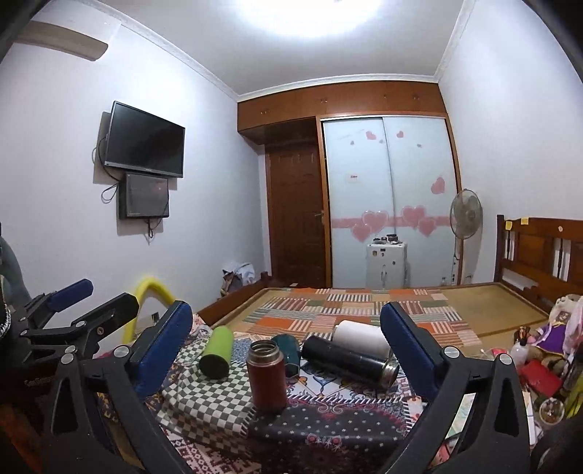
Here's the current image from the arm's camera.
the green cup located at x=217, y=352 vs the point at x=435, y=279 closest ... The green cup located at x=217, y=352.
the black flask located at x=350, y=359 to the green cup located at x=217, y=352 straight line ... 0.27 m.
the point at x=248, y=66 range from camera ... 1.85 m.
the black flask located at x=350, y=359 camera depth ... 0.38 m.
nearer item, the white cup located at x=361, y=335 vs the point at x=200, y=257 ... The white cup located at x=361, y=335.
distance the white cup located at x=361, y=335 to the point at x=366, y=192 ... 2.07 m.
